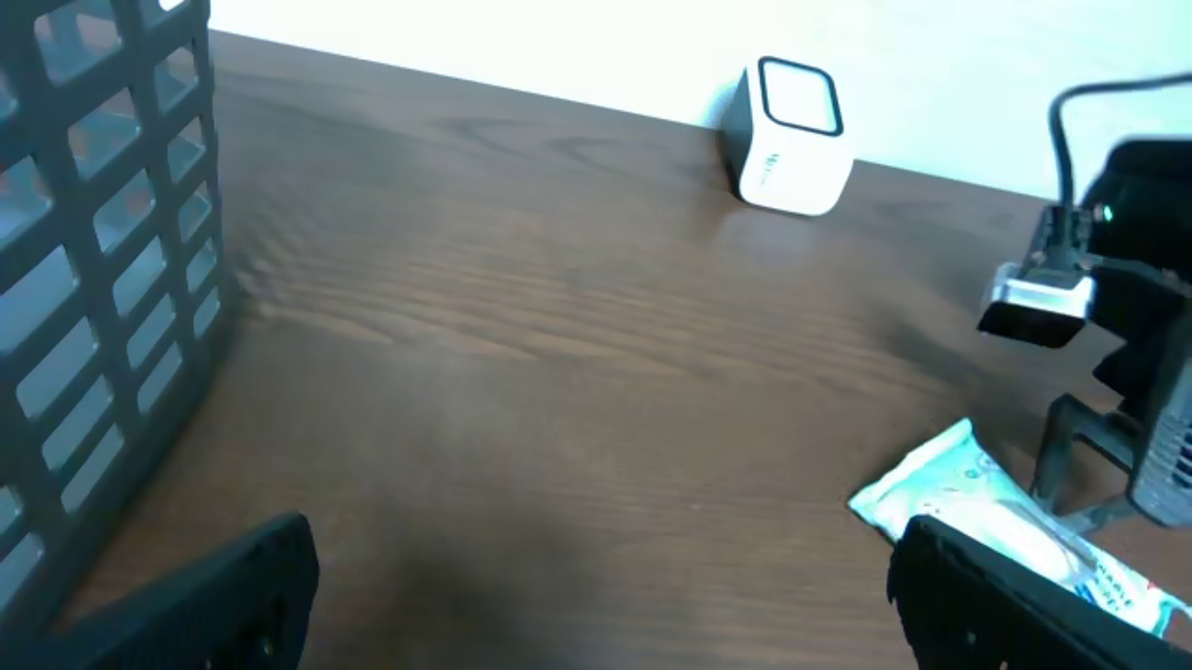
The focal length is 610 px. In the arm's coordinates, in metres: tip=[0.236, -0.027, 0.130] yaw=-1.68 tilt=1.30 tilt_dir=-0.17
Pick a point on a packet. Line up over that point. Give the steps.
Packet: at (950, 484)
Where the gripper would land: below the image
Offset right in the image ≈ 0.212 m
Offset up in the image ≈ 0.128 m
Image right, in the arm's axes = (cos(yaw), sin(yaw)) = (cos(-1.68), sin(-1.68)) = (-0.109, -0.994)
Image up, in the arm's axes = (-sin(yaw), cos(yaw)) = (0.994, -0.109)
Move = offset right · image right + offset up · image up = 0.212 · (-0.109, -0.994) + 0.128 · (0.994, -0.109) = (0.104, -0.225) m
New position = tip + move = (0.236, -0.027) + (0.104, -0.225) = (0.340, -0.252) m
Distance to move = √(0.104² + (-0.225)²) = 0.248 m
Lined up before the move (within 0.02 m)? 0.248 ≥ 0.02, so no
